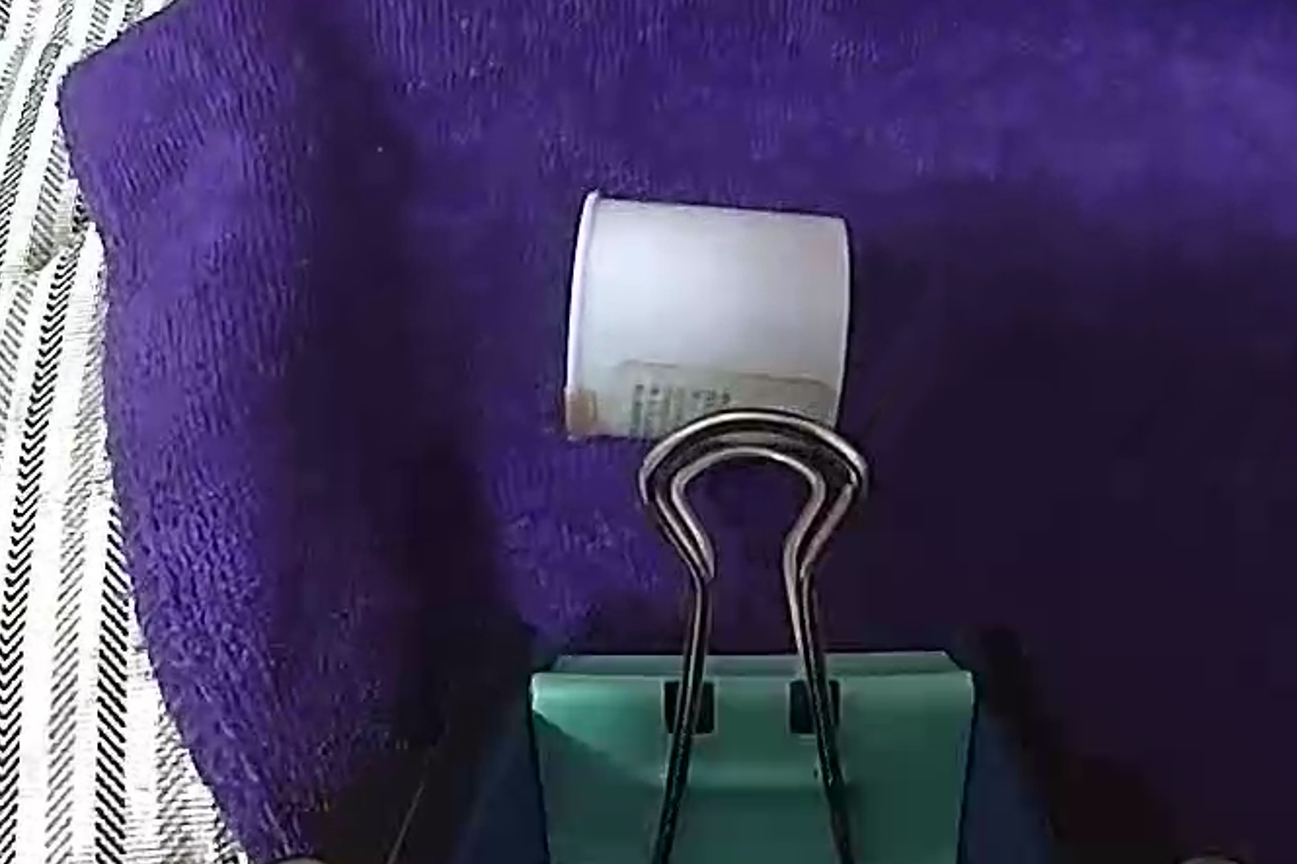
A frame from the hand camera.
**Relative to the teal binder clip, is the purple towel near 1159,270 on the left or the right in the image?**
right

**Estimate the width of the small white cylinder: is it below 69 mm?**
Yes.

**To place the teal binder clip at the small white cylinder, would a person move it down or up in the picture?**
up

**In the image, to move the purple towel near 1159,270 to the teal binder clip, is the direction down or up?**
down

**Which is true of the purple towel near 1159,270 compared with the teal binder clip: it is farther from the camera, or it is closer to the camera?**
farther

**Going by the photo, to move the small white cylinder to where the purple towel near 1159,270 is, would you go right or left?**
right

